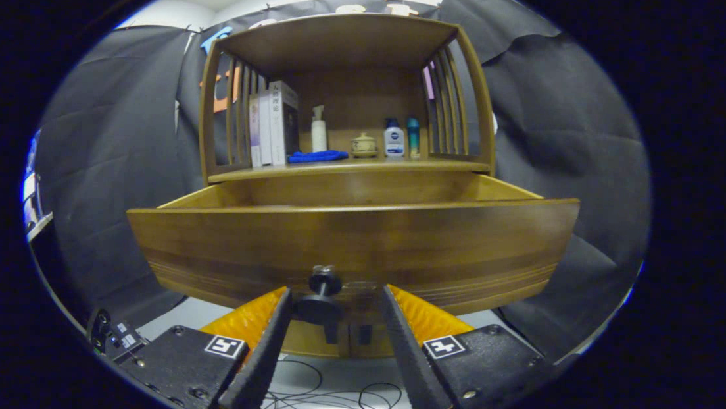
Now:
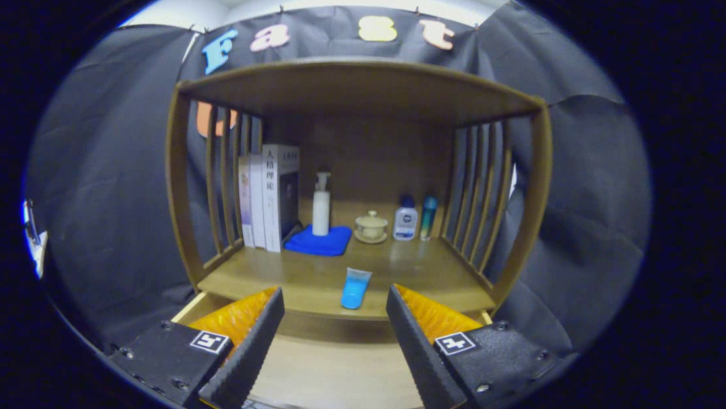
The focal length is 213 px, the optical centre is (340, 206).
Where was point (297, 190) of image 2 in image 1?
[297, 124]
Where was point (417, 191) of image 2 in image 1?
[399, 117]
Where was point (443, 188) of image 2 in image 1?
[422, 115]
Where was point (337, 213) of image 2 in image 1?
[333, 140]
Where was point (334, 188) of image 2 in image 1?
[328, 120]
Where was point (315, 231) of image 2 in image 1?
[315, 149]
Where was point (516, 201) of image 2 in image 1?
[499, 138]
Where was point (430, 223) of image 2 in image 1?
[417, 142]
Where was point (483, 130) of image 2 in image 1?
[437, 60]
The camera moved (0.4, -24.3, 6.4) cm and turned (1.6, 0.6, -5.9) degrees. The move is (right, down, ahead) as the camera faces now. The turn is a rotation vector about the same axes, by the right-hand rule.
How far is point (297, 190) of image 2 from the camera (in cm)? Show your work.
Same point in image 1: (297, 124)
Lens distortion: too large to triangulate
Estimated depth ≈ 57.1 cm
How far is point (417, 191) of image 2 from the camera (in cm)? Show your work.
Same point in image 1: (399, 117)
Lens distortion: too large to triangulate
Estimated depth ≈ 54.7 cm
